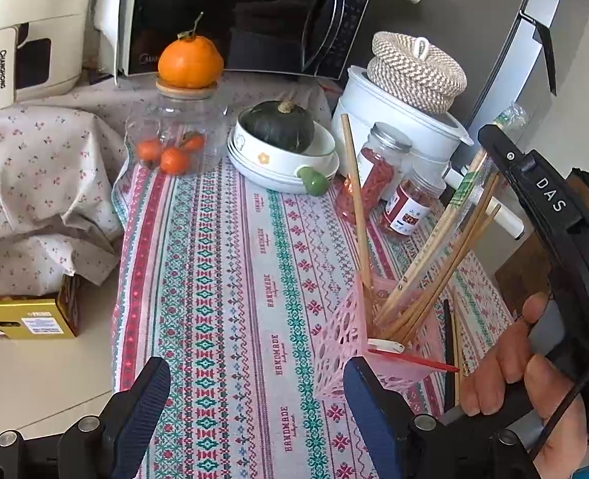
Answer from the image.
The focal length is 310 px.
[INFO] closer to camera (the spot at column 250, row 340 vs the spot at column 121, row 175): The spot at column 250, row 340
[INFO] d(the spot at column 313, row 391, the spot at column 82, row 272): 45.6 cm
[INFO] nearest pick (the spot at column 278, row 438, the spot at column 479, row 307): The spot at column 278, row 438
